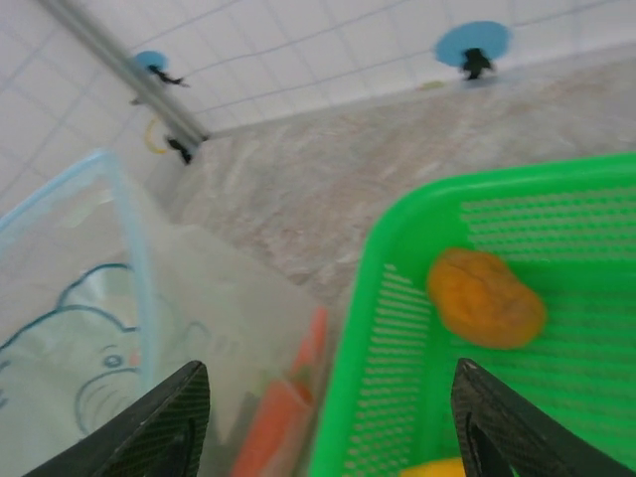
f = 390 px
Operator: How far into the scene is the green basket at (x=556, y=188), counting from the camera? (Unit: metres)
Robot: About 0.257 m.
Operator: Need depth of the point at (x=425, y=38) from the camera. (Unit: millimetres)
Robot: About 486 mm.
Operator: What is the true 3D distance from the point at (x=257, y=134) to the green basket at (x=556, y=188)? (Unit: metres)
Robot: About 0.529 m.
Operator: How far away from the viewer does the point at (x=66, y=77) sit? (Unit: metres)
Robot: About 0.639 m.
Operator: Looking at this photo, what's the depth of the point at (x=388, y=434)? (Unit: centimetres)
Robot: About 26.9 cm.
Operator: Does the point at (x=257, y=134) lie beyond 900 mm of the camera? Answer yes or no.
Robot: No.
